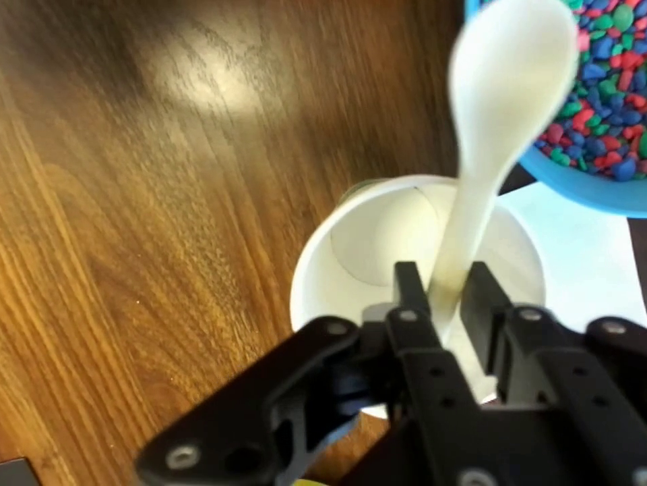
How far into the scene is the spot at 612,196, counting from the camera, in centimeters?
21.2 cm.

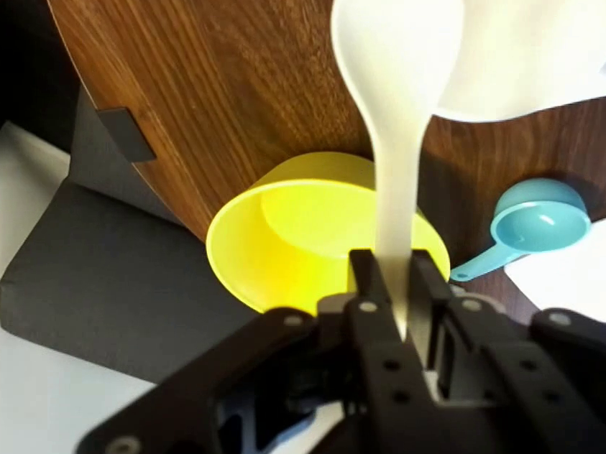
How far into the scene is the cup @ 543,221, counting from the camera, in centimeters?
37.5 cm.

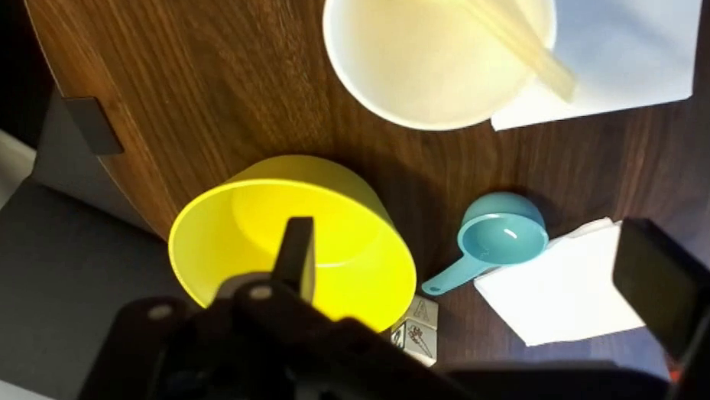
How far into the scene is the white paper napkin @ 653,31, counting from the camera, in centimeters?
32.2 cm.

